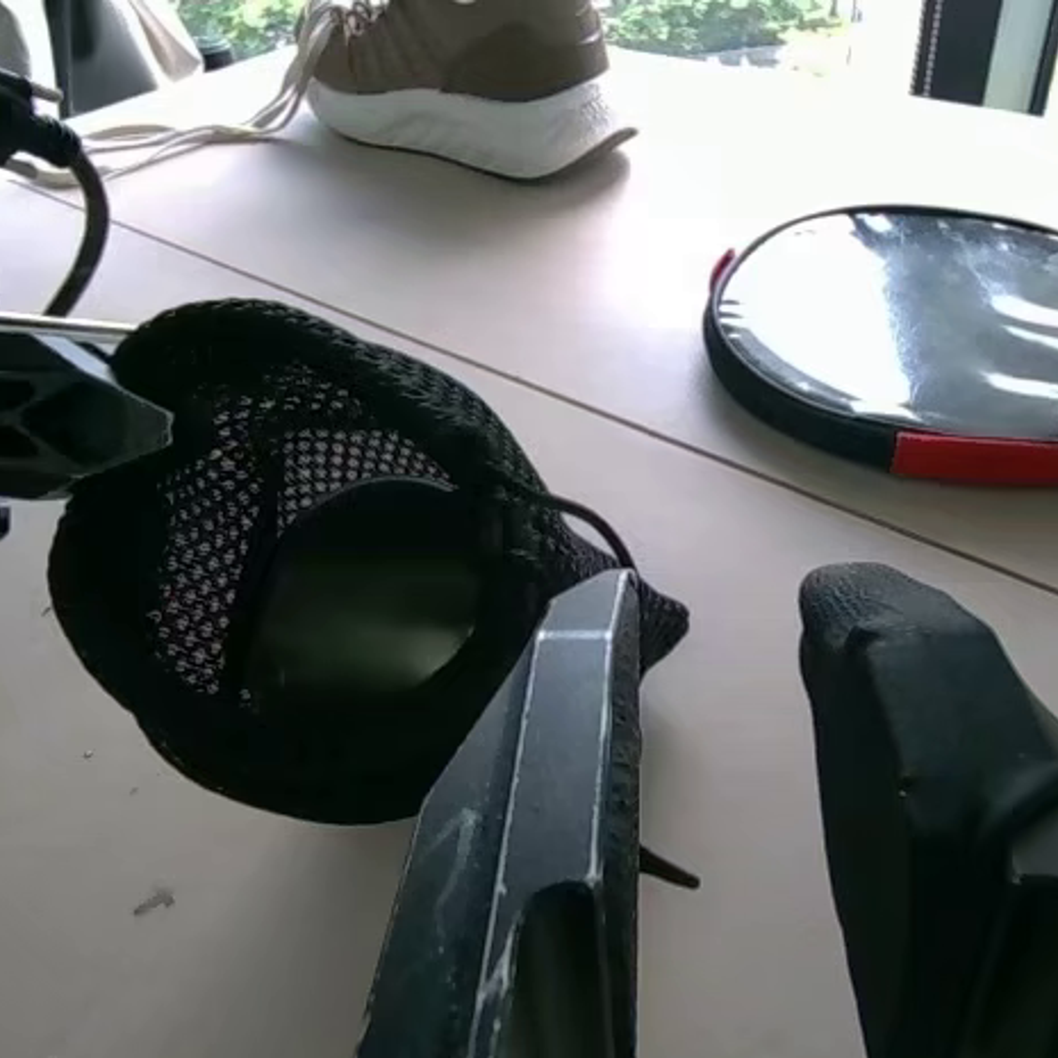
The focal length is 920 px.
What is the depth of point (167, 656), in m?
0.178
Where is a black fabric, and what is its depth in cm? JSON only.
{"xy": [296, 410], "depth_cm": 18.0}
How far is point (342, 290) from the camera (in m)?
0.443
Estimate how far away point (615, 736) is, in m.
0.067
